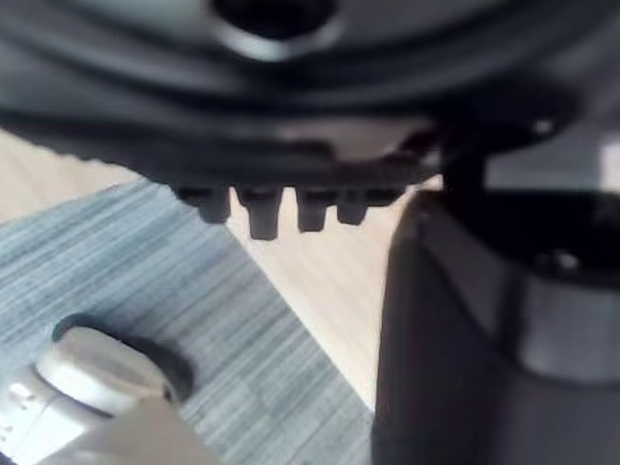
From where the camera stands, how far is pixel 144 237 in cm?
57.6

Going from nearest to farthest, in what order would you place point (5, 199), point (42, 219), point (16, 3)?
1. point (16, 3)
2. point (5, 199)
3. point (42, 219)

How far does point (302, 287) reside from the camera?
0.59 metres

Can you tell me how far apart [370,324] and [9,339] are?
1.601 feet

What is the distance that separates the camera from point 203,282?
0.59 m

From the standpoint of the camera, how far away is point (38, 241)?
0.53 metres

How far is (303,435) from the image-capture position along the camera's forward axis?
22.66 inches

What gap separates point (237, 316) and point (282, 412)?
0.509 feet

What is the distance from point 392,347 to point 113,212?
601 mm

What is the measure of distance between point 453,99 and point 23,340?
0.61 metres

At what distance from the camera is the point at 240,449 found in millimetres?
543

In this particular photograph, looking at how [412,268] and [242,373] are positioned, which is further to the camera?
[242,373]

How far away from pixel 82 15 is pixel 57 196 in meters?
0.54

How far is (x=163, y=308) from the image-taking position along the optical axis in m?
0.56

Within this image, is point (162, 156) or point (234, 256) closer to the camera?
point (162, 156)

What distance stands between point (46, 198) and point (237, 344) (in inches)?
12.63

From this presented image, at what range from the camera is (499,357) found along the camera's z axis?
38mm

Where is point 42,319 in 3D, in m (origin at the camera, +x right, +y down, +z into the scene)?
(-0.351, 0.116, 0.507)

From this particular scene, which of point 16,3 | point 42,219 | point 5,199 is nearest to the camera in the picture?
point 16,3

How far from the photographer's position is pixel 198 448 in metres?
0.14

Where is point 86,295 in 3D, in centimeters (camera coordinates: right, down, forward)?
(-30.7, 8.8, 53.1)

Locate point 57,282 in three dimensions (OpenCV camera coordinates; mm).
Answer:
(-342, 69, 524)
